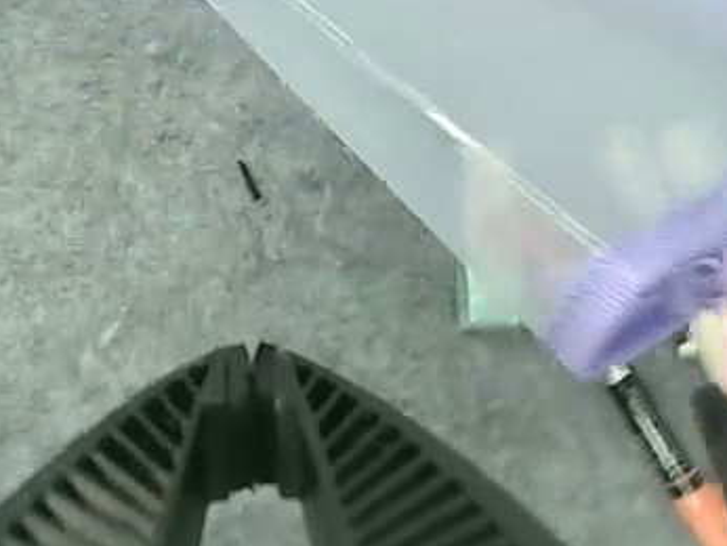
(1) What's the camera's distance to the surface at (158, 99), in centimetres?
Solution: 26.2 centimetres
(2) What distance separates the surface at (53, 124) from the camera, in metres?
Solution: 0.256 metres
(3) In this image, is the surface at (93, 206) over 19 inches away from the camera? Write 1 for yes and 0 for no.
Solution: 0
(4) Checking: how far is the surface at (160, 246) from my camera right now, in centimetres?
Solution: 26.3 centimetres
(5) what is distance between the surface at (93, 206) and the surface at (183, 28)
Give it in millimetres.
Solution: 57 millimetres
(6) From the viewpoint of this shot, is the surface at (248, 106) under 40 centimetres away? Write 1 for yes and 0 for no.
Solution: 1
